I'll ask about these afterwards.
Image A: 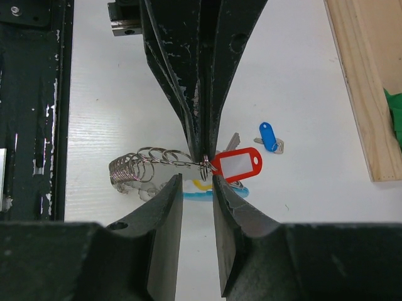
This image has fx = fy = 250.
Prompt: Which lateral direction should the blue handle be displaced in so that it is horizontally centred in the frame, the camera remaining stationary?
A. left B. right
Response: A.

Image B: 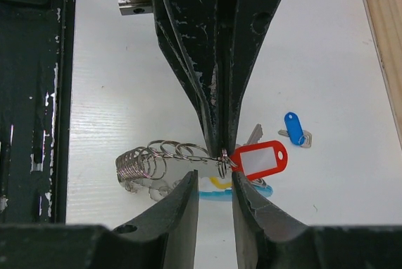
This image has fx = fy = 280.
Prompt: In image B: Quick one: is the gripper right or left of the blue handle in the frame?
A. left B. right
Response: A.

